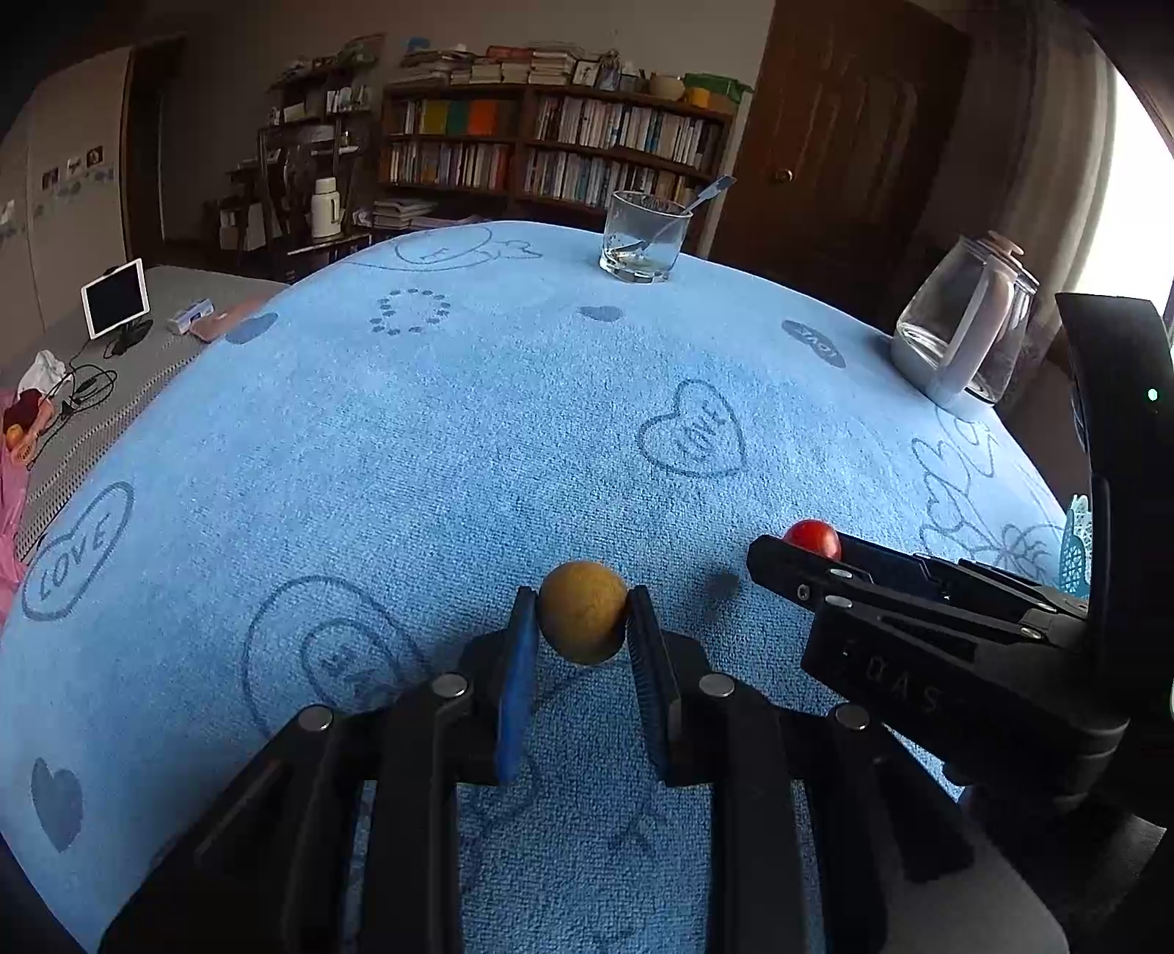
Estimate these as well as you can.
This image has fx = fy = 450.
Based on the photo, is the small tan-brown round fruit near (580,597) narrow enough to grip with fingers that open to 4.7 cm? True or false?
True.

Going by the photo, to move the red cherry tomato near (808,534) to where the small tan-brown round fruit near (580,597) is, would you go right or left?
Left.

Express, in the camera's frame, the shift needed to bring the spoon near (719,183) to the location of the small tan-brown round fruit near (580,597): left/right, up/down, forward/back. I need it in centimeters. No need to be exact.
Left by 11 cm, down by 27 cm, back by 19 cm.

